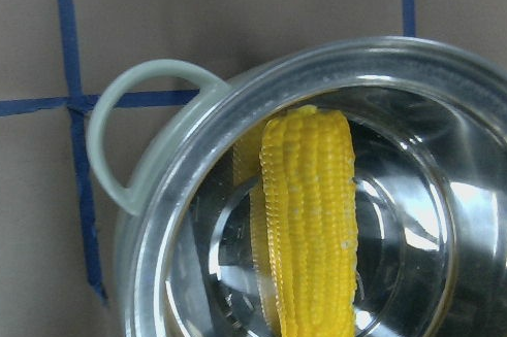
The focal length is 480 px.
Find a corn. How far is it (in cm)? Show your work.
Position in the image: (308, 158)
Edges: (271, 263), (355, 259)
Span in the image = √((355 − 271)² + (263 − 259)²) = 84 px
Real span ≈ 4.3 cm
Distance = focal length × real span / span in the image = 480 × 4.3 / 84 = 24.6 cm
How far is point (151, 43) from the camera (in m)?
0.32
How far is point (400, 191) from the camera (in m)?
0.32
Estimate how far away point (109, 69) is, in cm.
31.7
